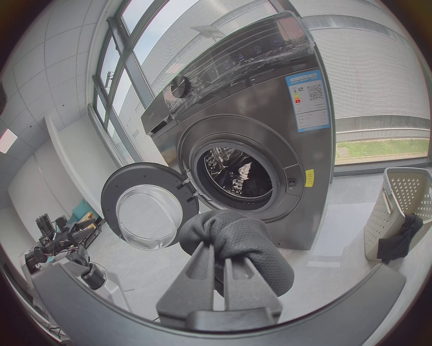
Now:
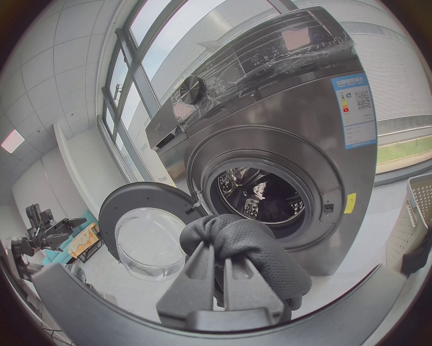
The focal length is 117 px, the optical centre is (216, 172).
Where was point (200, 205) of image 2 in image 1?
[189, 181]
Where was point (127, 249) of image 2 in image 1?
[127, 224]
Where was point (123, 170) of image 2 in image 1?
[116, 157]
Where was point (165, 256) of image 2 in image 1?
[160, 227]
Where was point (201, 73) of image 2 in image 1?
[187, 73]
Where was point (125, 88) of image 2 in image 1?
[116, 75]
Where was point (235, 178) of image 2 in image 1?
[222, 160]
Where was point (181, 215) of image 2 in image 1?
[174, 190]
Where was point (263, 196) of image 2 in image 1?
[247, 177]
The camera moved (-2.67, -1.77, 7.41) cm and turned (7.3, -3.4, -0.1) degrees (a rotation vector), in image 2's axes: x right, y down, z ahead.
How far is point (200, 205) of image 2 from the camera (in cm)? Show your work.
In image 1: (189, 181)
Lens distortion: small
Without the rotation = (189, 181) rotated by (-7.3, 3.4, 0.1) degrees = (196, 196)
Disparity in y = 196 - 205 = -9 px, too small to triangulate
Estimated depth ≈ 43.4 cm
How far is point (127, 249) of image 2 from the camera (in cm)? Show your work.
In image 1: (127, 224)
Lens distortion: too large to triangulate
Estimated depth ≈ 34.4 cm
